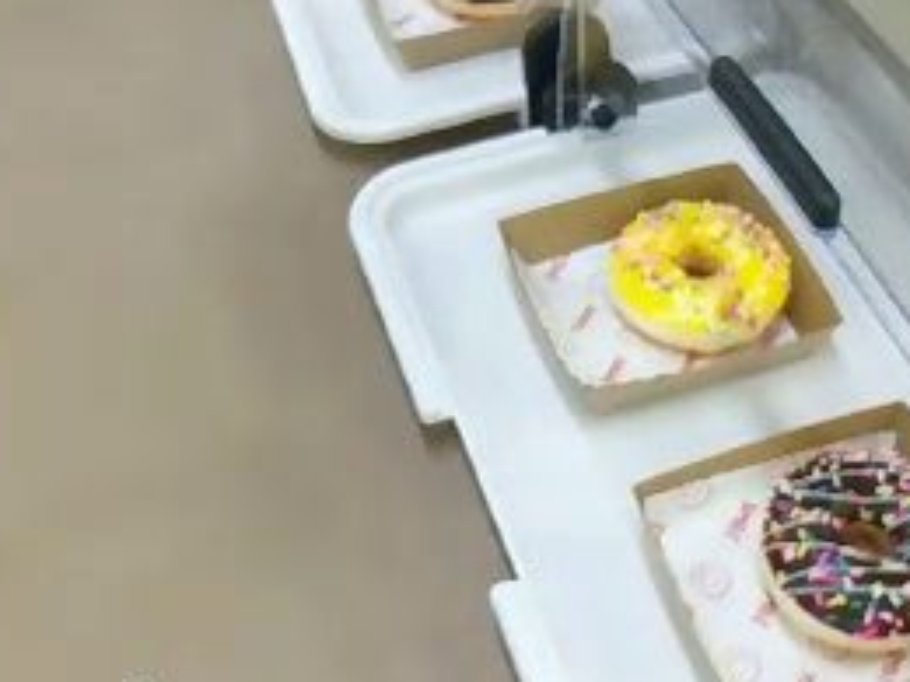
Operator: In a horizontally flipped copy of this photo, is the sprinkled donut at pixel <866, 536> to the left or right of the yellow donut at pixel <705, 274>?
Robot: left
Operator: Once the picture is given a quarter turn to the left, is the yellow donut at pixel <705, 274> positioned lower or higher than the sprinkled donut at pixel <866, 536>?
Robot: lower
